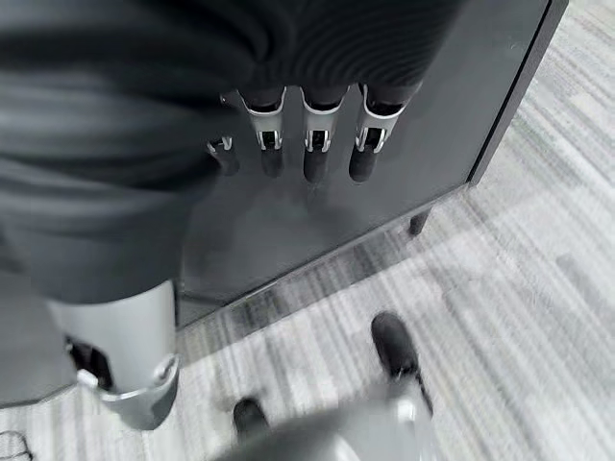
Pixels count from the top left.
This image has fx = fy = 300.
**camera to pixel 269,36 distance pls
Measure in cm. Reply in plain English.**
Somewhere near 5.8 centimeters.

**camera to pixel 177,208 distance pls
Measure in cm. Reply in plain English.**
Somewhere near 6.1 centimeters.

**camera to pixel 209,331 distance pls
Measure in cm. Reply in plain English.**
Somewhere near 70.0 centimeters.

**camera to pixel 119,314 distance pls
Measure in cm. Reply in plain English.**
Somewhere near 6.3 centimeters.

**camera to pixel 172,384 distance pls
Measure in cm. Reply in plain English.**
Somewhere near 8.6 centimeters.

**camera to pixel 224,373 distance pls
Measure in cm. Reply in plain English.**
Somewhere near 65.6 centimeters.

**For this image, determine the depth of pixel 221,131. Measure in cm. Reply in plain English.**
Looks like 6.2 centimeters.

